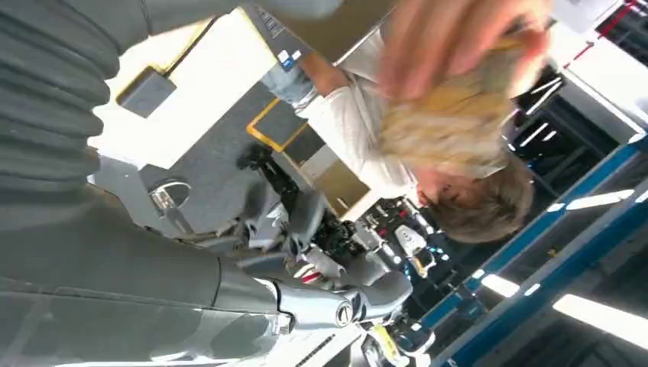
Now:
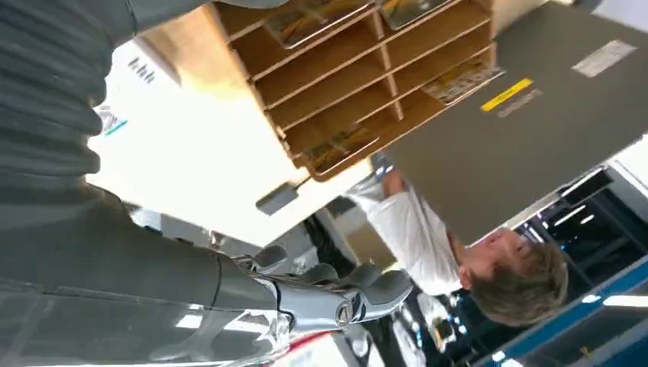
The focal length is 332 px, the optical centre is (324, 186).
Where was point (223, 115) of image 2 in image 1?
out of view
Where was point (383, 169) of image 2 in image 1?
[288, 54]
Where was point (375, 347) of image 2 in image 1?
hidden
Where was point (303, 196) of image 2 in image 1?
[191, 94]
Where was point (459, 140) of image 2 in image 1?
out of view
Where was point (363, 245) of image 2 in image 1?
[330, 187]
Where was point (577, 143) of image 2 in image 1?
out of view
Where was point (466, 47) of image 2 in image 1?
out of view
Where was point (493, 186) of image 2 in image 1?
out of view
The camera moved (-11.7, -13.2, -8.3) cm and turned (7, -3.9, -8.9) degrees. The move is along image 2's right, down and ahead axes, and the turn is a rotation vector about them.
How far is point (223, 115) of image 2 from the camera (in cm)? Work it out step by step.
Match in image 1: out of view, so can't triangulate
Depth by eye ≈ 36.5 cm
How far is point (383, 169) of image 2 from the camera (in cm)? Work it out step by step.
Match in image 1: (288, 54)
Lens distortion: small
Corrected for the turn = (288, 54) rotated by (-7, 3.9, 8.9) degrees = (329, 97)
Shift in y = 97 − 169 = -72 px
Pixels from centre = 97 − 186 = -89 px
Depth = (focal length × move down − pixels from centre × move ahead) / shift = (332 × (-13.2) − (-89) × (-8.3)) / (-72) = (-4382.4 − 738.7) / (-72) = -5121.1 / (-72) = 71.1 cm
